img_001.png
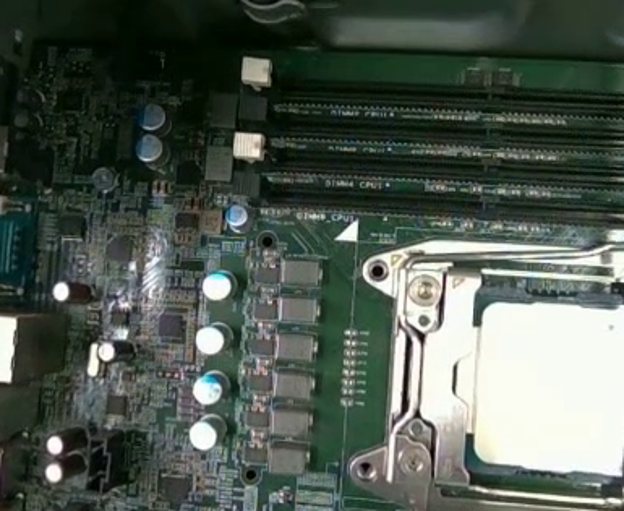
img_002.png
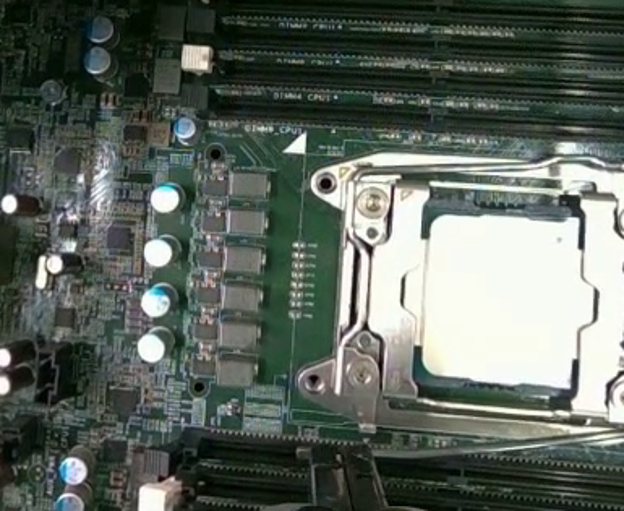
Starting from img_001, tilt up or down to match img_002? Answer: down
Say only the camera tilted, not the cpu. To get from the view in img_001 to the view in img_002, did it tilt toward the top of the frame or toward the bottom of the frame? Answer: toward the bottom of the frame
